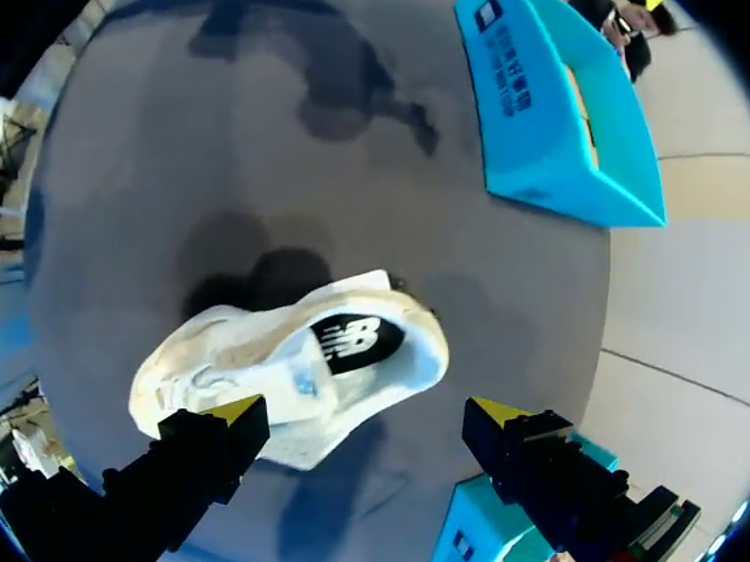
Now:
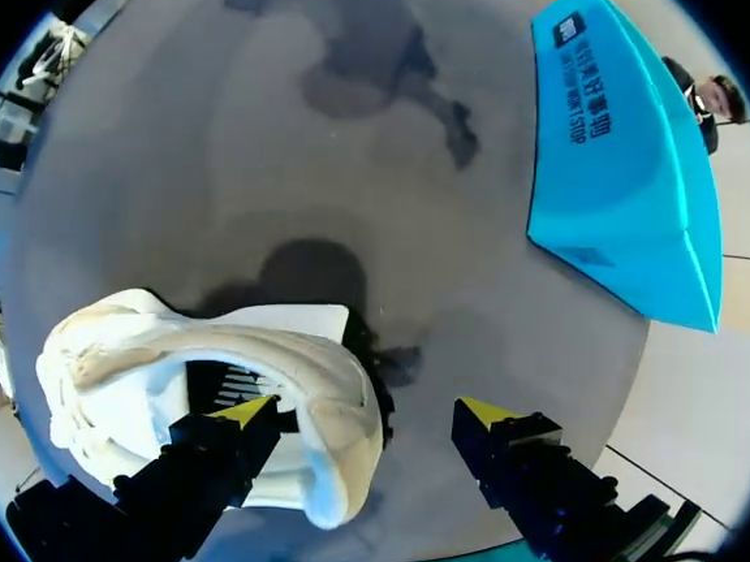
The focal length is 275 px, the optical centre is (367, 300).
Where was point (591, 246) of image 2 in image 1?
[535, 189]
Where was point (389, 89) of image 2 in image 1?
[364, 107]
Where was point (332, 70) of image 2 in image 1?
[318, 101]
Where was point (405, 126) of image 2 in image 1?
[383, 135]
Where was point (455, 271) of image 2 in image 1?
[443, 229]
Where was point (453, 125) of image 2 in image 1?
[416, 124]
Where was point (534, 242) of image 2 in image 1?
[494, 194]
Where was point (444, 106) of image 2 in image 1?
[405, 109]
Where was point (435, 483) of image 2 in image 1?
[474, 393]
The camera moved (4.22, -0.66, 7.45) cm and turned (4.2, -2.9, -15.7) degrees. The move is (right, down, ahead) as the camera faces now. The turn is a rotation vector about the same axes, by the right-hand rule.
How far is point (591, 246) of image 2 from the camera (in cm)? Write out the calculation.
Same point in image 1: (535, 189)
Lens distortion: too large to triangulate
Estimated depth ≈ 14.3 cm
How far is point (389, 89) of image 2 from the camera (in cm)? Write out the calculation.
Same point in image 1: (364, 107)
Lens distortion: too large to triangulate
Estimated depth ≈ 16.8 cm
